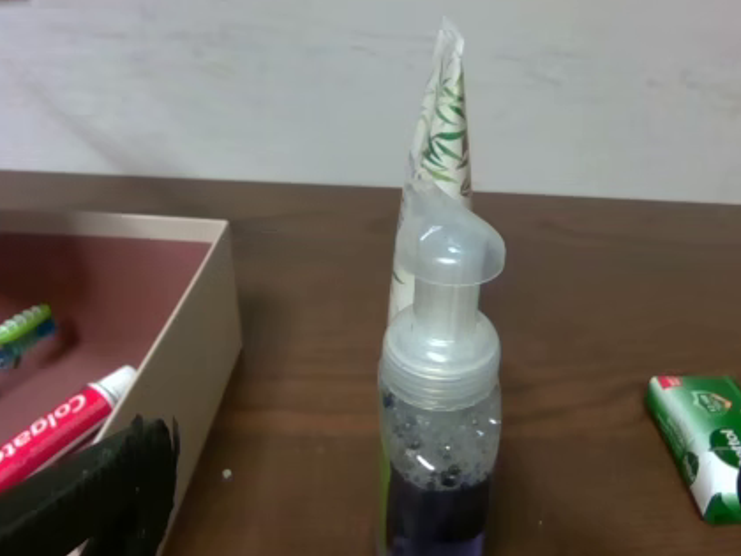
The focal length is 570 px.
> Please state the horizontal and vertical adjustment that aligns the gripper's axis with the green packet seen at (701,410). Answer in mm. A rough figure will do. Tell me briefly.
You'd move 137 millimetres to the right and 138 millimetres down.
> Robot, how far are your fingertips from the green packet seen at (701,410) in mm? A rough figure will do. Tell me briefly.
269 millimetres, roughly.
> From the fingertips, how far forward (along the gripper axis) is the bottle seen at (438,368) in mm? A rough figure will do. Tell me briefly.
Roughly 81 millimetres.
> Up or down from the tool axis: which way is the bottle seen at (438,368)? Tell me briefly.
The gripper should go down.
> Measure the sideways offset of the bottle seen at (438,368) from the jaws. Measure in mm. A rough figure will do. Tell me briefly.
Close to 6 millimetres to the left.
